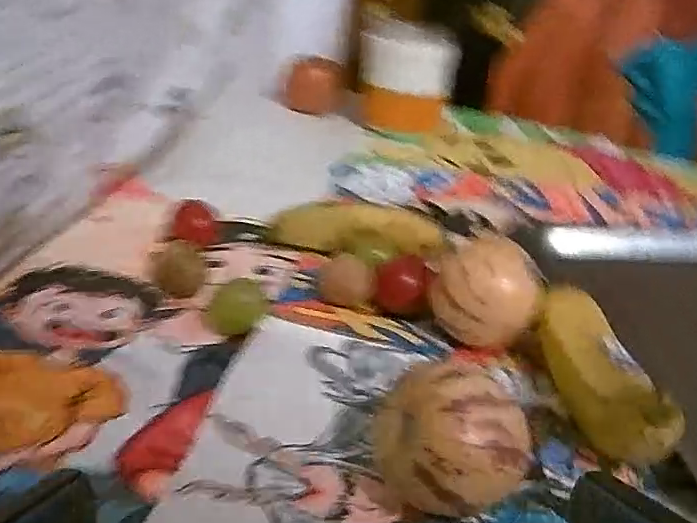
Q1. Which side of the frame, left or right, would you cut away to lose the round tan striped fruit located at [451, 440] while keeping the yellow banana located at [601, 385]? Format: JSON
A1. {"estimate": "left"}

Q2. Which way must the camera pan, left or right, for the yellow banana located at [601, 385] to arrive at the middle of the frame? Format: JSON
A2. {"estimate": "right"}

